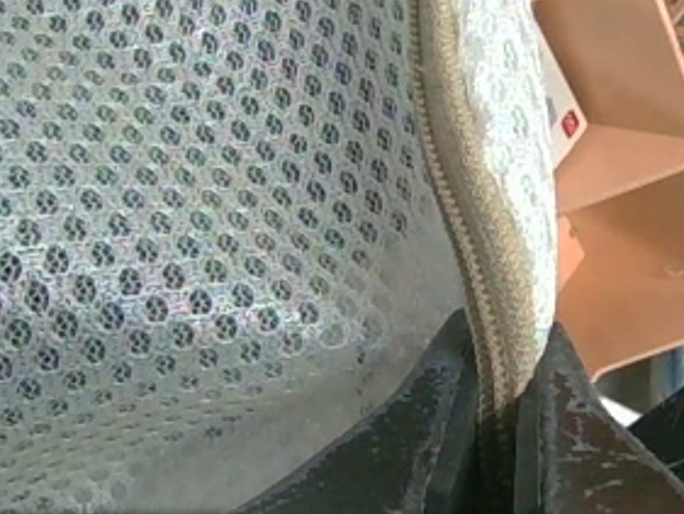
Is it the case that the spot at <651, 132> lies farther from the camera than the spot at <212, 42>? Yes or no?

yes

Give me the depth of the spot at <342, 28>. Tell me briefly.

15.2 cm or so.

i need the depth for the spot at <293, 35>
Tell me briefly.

Depth: 15.5 cm.

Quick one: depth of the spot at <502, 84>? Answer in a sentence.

It's about 13.3 cm away.

